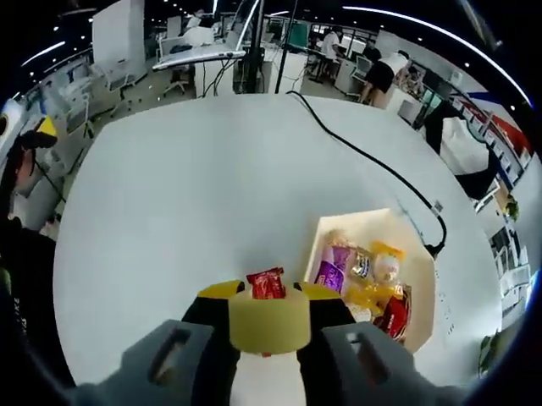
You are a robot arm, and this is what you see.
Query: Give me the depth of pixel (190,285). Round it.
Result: 15 cm
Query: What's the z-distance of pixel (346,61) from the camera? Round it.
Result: 255 cm
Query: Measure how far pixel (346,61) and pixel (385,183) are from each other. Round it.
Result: 391 cm
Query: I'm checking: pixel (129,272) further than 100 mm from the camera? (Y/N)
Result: Y
